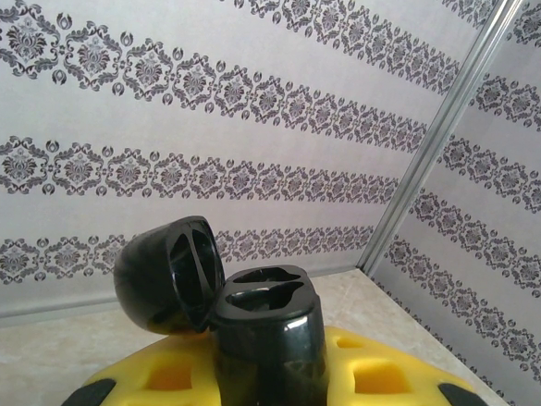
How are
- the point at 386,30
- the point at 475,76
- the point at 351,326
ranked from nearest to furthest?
the point at 386,30
the point at 351,326
the point at 475,76

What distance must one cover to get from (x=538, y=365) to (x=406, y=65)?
61.0cm

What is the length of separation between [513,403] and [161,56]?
2.831 ft

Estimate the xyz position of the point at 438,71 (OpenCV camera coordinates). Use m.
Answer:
(0.337, -0.263, 0.725)

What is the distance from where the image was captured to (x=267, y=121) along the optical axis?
562mm

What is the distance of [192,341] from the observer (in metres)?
0.077

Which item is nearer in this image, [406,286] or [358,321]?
[358,321]

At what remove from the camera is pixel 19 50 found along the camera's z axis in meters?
0.356

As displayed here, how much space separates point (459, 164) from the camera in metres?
0.783

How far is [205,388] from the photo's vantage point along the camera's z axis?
0.204 ft

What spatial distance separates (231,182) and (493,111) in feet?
1.822

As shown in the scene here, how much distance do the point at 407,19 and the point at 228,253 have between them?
0.507 m

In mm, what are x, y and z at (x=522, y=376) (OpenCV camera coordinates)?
(483, 333, 679)

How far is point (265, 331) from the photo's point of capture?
60 mm

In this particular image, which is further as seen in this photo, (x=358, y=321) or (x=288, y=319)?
(x=358, y=321)

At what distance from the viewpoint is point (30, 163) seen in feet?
1.346

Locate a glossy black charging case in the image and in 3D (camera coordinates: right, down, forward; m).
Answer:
[266, 356], at (-0.001, 0.026, 0.061)

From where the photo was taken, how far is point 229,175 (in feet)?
1.890
